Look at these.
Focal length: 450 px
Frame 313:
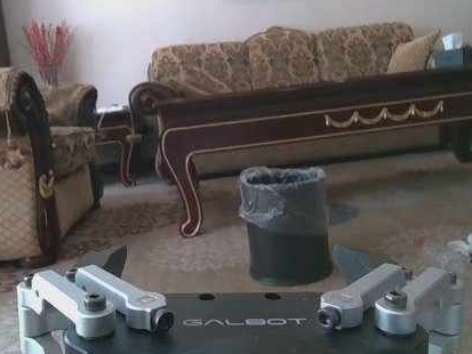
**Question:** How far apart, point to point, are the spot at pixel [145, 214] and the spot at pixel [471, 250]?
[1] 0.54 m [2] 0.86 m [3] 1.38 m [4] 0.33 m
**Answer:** [3]

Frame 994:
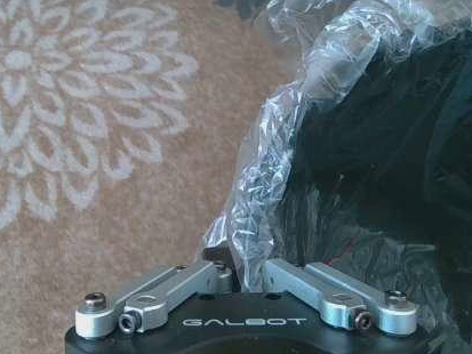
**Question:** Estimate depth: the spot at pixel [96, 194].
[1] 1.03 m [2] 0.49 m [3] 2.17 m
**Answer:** [2]

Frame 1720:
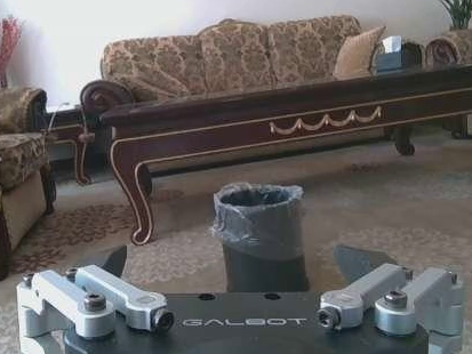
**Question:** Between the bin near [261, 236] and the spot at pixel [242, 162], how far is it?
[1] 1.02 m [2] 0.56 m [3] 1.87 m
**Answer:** [3]

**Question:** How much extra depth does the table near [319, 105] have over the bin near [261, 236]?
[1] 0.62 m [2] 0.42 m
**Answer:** [1]

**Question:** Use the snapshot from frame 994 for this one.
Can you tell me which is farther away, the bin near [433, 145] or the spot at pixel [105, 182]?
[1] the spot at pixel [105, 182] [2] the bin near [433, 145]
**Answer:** [1]

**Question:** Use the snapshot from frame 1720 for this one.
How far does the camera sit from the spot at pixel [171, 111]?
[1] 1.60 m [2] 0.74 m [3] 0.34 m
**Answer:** [1]

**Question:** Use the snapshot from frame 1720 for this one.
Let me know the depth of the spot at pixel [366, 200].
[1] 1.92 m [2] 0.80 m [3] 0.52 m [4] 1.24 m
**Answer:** [1]

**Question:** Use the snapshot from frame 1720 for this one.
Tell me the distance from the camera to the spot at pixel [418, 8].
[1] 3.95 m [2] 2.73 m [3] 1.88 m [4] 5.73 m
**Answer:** [1]

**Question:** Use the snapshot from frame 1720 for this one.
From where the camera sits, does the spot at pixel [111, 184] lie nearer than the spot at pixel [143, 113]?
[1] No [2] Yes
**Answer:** [1]

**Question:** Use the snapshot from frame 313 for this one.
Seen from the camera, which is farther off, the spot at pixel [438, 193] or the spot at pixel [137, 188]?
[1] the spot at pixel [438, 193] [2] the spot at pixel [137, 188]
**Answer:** [2]

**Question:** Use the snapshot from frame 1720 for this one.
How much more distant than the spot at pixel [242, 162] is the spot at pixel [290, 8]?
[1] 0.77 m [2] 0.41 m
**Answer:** [1]

